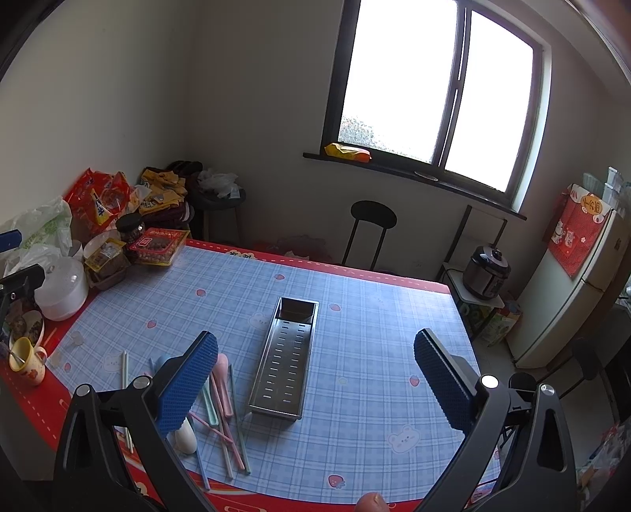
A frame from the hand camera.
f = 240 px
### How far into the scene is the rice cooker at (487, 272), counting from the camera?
~111.0 cm

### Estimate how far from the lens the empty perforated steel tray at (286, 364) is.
~45.9 cm

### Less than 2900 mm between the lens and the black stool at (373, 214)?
yes

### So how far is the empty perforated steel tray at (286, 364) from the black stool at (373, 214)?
~95.5 cm

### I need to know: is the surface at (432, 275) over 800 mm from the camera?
yes

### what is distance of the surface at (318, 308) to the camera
~60.7 cm

